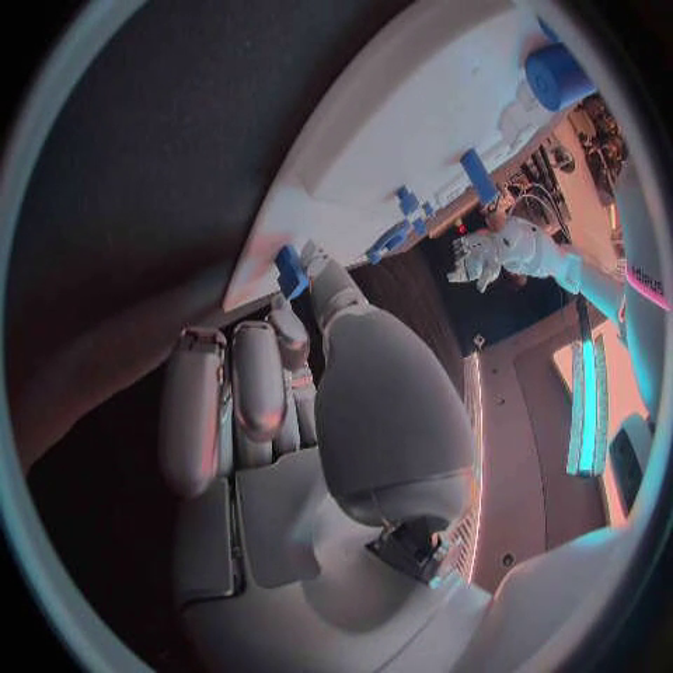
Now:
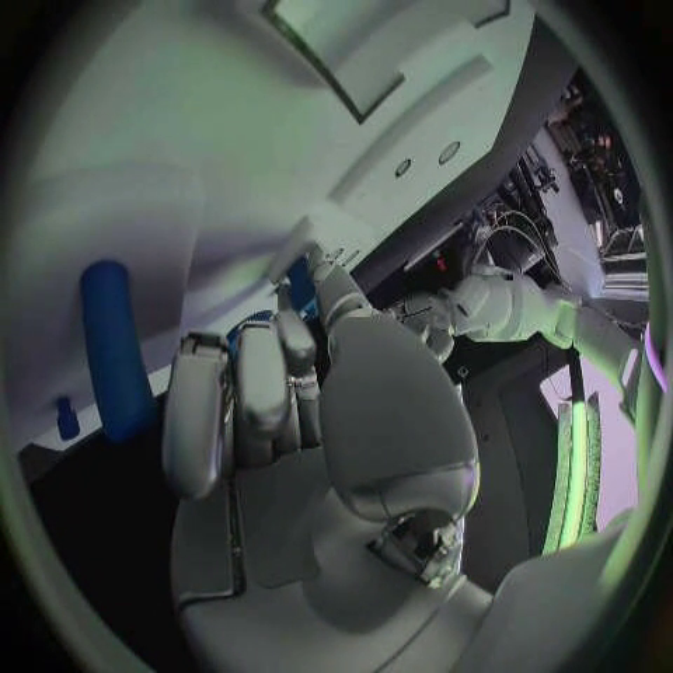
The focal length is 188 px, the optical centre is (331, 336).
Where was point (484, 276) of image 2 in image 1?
[517, 224]
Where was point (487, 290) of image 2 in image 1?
[520, 232]
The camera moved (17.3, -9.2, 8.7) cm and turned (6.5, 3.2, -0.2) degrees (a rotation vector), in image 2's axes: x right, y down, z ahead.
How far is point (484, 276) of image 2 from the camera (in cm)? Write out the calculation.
Match in image 1: (517, 224)
Lens distortion: too large to triangulate
Estimated depth ≈ 22.7 cm
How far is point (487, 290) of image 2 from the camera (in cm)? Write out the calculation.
Match in image 1: (520, 232)
Lens distortion: too large to triangulate
Estimated depth ≈ 21.6 cm
